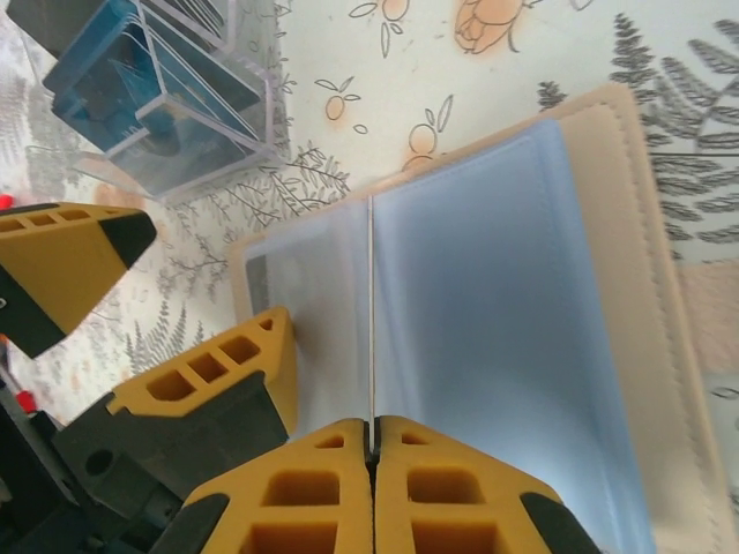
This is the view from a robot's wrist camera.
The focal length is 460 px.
Query: Check: the spot at [206, 372] nearer than 7 cm to camera? Write 1 for yes and 0 for no.
Result: 0
Query: Does the camera see the flowered counter at [544, 69] from a shorter distance than the spot at [95, 196]? Write 1 for yes and 0 for no.
Result: 1
Query: i need the depth for the spot at [408, 58]
(in centimeters)
Result: The range from the camera to the spot at [408, 58] is 13.4 cm.
Query: What distance separates the open card holder at [519, 312] from the camera (centimeters)?
Result: In this image, the depth of the open card holder at [519, 312] is roughly 11.4 cm.
Query: Is the separation between the spot at [276, 354] and the camera under 5.5 cm? Write 1 for yes and 0 for no.
Result: 0
Query: is the spot at [562, 224] more distant from the lens than the spot at [155, 126]
Write 1 for yes and 0 for no.
Result: 0
Query: What's the distance from my viewpoint to the spot at [619, 498] (centimeters)?
Result: The spot at [619, 498] sits 10.3 cm from the camera.
